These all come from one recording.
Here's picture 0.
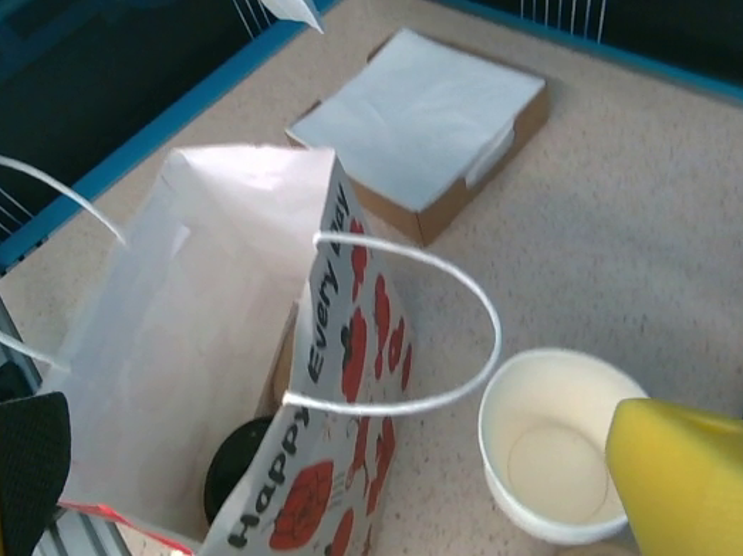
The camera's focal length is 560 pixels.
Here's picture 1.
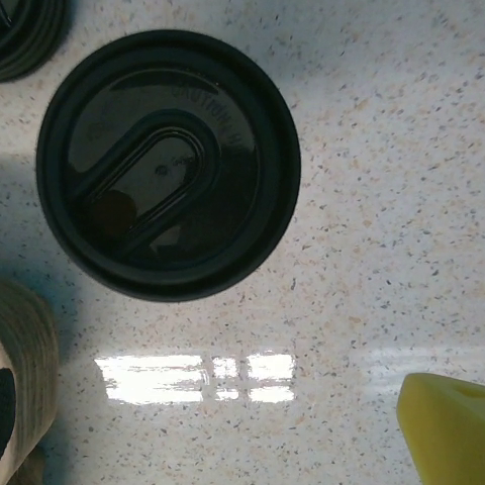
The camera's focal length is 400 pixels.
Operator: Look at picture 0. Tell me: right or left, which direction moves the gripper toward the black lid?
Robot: Left.
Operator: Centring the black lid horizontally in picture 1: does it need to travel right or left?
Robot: Right.
